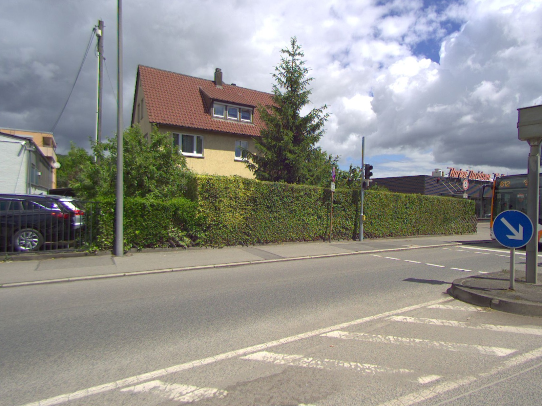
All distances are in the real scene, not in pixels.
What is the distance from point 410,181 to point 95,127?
27785mm

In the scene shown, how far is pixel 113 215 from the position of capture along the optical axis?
9161 mm

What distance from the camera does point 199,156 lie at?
23.7 metres

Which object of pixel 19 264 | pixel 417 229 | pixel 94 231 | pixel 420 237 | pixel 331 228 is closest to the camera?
pixel 19 264

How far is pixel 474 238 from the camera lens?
15416 millimetres

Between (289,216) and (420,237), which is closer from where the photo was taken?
(289,216)

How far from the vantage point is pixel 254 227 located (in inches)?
450

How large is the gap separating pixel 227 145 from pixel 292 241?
1418 centimetres

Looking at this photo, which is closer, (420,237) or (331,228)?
(331,228)

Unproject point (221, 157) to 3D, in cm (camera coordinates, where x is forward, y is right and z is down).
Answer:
(2449, -360, -319)

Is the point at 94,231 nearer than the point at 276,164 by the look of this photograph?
Yes

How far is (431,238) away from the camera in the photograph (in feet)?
48.3

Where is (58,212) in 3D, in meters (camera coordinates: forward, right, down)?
(9.28, -5.65, 0.25)

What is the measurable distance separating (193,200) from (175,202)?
56 cm

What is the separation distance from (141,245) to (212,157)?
15.1 metres

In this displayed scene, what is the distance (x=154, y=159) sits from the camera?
11.0 metres

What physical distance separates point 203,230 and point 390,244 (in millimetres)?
6948

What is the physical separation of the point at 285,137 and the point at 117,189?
8075 millimetres

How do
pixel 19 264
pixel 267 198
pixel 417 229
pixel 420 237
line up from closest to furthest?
pixel 19 264 < pixel 267 198 < pixel 420 237 < pixel 417 229

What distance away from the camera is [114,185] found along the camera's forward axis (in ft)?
29.8

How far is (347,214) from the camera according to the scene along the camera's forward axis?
1371 centimetres

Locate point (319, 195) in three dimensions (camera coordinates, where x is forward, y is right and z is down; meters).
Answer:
(12.96, 1.91, -0.27)

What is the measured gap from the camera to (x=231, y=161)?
24.9 meters
